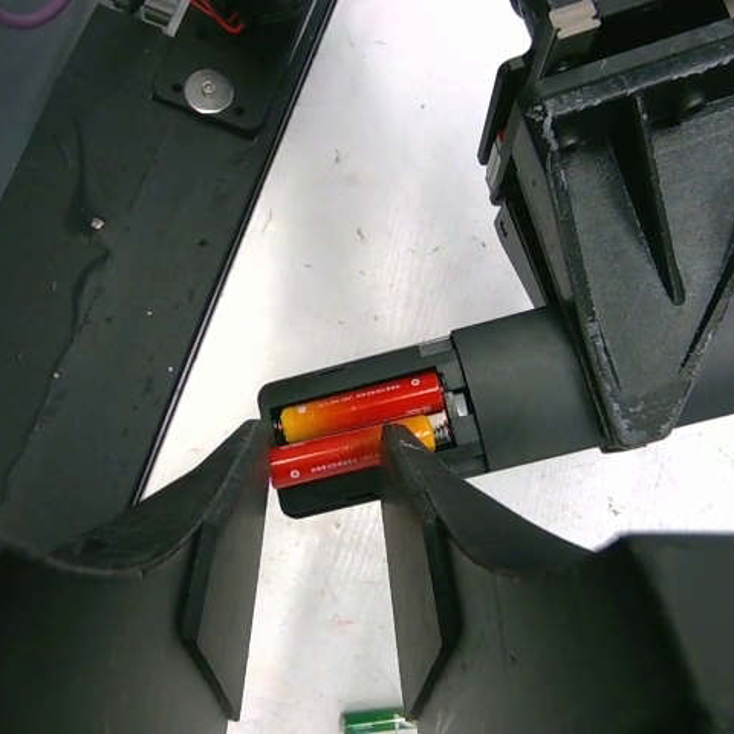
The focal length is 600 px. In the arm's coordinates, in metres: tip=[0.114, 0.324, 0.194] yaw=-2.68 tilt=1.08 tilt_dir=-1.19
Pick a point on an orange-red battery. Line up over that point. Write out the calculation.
Orange-red battery: pixel (418, 393)
Spot straight below the gripper: (321, 441)
Offset right in the image ≈ 0.024 m
Offset up in the image ≈ 0.012 m
Image right, in the arm's axes = (cos(yaw), sin(yaw)) = (cos(-2.68), sin(-2.68)) = (-0.895, -0.445)
Image up, in the arm's axes = (-sin(yaw), cos(yaw)) = (0.445, -0.895)
Move = offset right * image right + offset up * image up = 0.024 * (-0.895, -0.445) + 0.012 * (0.445, -0.895) = (-0.016, -0.021) m
Goal = tip + move = (0.114, 0.324) + (-0.016, -0.021) = (0.098, 0.303) m
Length of the move = sqrt((-0.016)^2 + (-0.021)^2) = 0.026 m
Lined up already (within 0.02 m)? 0.026 >= 0.02, so no
